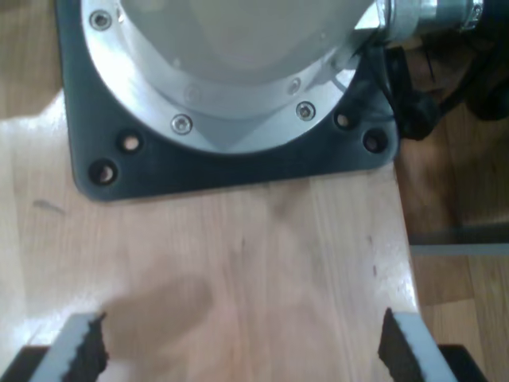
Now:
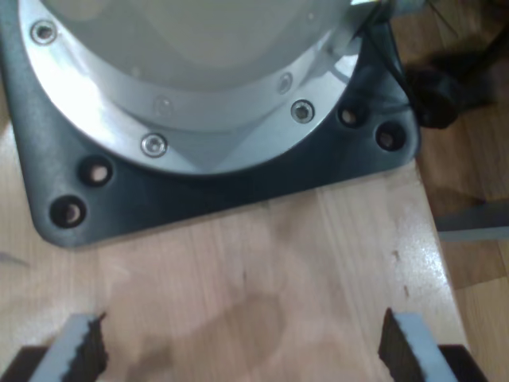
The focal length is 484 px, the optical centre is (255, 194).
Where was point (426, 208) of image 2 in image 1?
[399, 204]
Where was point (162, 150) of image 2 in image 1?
[187, 129]
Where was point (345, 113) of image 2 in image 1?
[340, 117]
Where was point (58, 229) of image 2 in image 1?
[92, 185]
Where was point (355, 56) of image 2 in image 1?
[353, 70]
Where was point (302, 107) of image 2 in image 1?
[305, 107]
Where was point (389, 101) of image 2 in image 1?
[377, 111]
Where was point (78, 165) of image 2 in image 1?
[116, 134]
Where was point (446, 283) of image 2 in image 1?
[408, 268]
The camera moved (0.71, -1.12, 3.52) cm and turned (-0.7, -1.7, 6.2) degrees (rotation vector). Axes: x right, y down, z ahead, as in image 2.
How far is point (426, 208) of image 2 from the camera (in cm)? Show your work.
Match in image 1: (399, 204)
Lens distortion: small
With the camera's turn undone = (399, 204) rotated by (0.7, 1.7, -6.2) degrees = (415, 182)
Parallax in y = 182 - 208 = -26 px
Pixels from centre = 182 - 194 = -12 px
Depth = (focal length * move down - pixels from centre * move ahead) / parallax = (484 * (-1.12) - (-12) * 3.52) / (-26) = (-542.08 - (-42.24)) / (-26) = -499.84 / (-26) = 19.2 cm
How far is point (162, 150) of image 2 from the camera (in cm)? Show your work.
Match in image 1: (187, 129)
Lens distortion: small
With the camera's turn undone = (187, 129) rotated by (0.7, 1.7, -6.2) degrees = (195, 130)
Parallax in x = 195 - 162 = 33 px
Pixels from centre = 195 - 255 = -60 px
Depth = (focal length * move right - pixels from centre * move ahead) / parallax = (484 * 0.71 - (-60) * 3.52) / 33 = (343.64 - (-211.2)) / 33 = 554.84 / 33 = 16.8 cm
